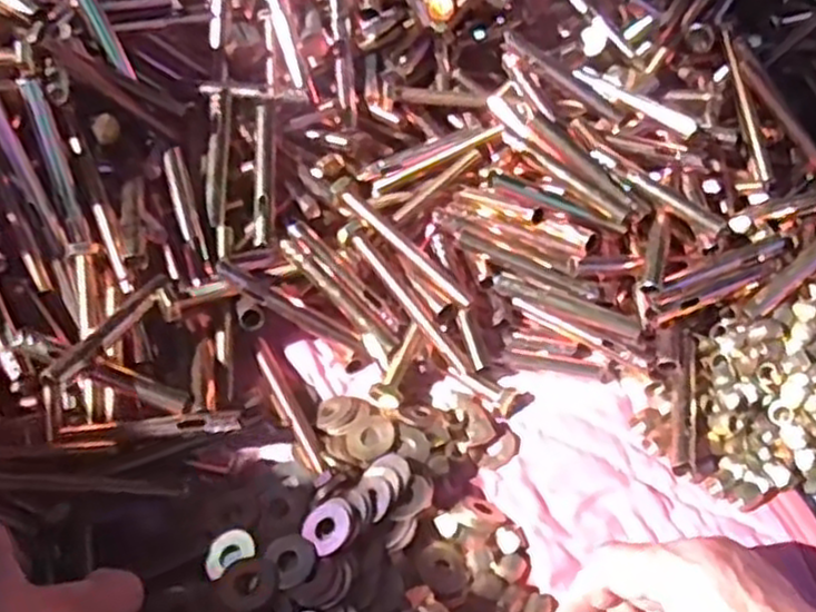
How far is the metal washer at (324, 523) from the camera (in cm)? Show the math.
Opposite edges: (305, 539), (348, 503)
Physical span ~ 2.6 cm
Span in the image = sqrt((348 - 305)**2 + (539 - 503)**2) = 56 px
Focal length ~ 810 px
Distance from the camera = focal length * physical span / span in the image = 810 * 2.6 / 56 = 37.6 cm
